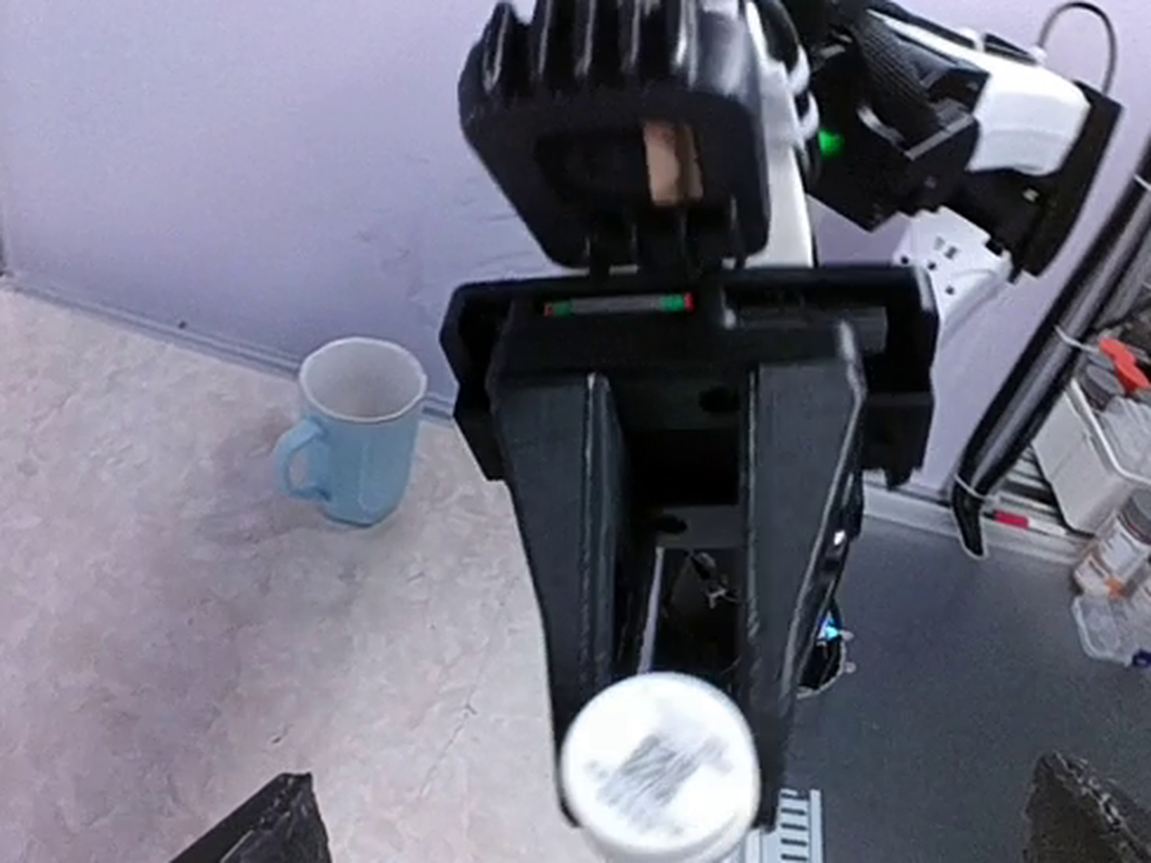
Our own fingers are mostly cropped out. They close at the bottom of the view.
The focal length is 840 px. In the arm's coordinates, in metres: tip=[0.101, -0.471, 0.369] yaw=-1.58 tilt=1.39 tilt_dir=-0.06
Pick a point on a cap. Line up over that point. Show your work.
Cap: pixel (656, 753)
Spot straight below the gripper: (664, 842)
Offset right in the image ~ -0.002 m
Offset up in the image ~ 0.012 m
Image right, in the arm's axes = (cos(yaw), sin(yaw)) = (cos(-1.58), sin(-1.58)) = (-0.009, -1.000)
Image up, in the arm's axes = (-sin(yaw), cos(yaw)) = (1.000, -0.009)
Move = offset right * image right + offset up * image up = -0.002 * (-0.009, -1.000) + 0.012 * (1.000, -0.009) = (0.012, 0.002) m
New position = tip + move = (0.101, -0.471) + (0.012, 0.002) = (0.113, -0.469) m
Length of the move = sqrt(0.012**2 + 0.002**2) = 0.012 m
Already lined up (within 0.02 m)? 0.012 < 0.02, so yes
